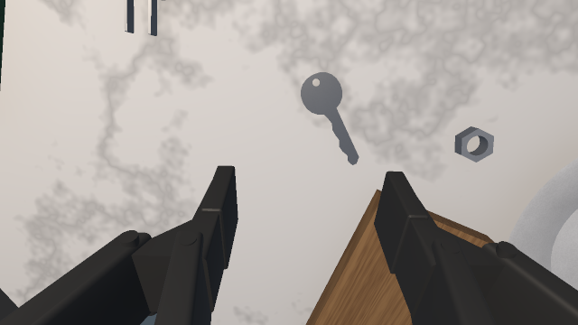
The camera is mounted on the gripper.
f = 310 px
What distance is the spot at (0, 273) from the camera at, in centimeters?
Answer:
Close to 22.0 cm.
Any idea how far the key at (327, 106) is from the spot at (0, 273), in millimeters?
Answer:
The distance is about 259 mm.
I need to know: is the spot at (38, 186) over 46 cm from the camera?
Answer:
no
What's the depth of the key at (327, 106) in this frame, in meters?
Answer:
Maybe 0.168 m.
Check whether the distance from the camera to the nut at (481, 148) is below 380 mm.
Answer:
yes
